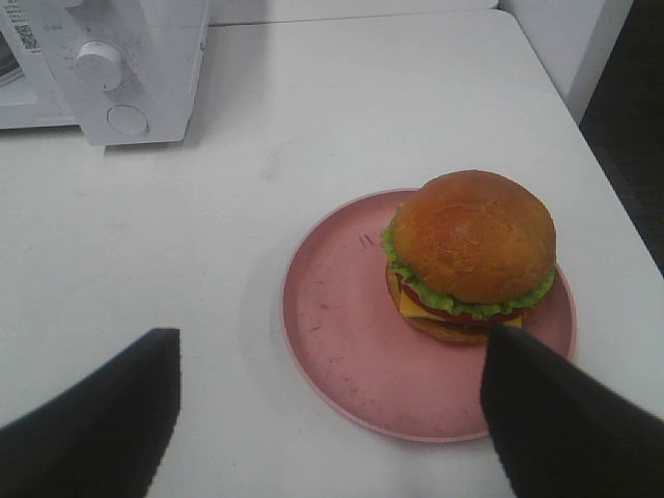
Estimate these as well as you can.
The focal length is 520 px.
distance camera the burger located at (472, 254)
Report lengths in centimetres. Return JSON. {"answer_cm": 31.9}
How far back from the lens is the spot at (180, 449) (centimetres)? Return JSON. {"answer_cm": 33.9}
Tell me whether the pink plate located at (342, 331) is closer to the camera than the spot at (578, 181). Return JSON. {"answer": true}
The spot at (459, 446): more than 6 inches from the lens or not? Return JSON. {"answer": true}
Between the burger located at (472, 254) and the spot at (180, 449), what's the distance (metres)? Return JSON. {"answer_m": 0.226}
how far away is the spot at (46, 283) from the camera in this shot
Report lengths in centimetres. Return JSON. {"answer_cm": 42.8}
